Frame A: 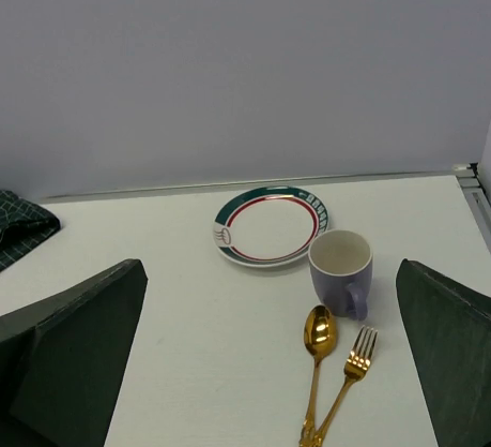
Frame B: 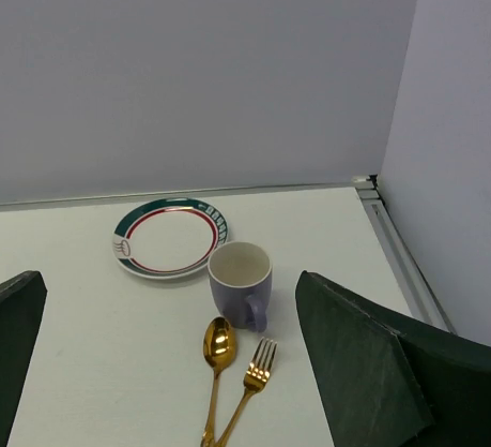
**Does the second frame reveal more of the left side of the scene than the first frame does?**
no

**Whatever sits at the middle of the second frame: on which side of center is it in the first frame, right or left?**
right

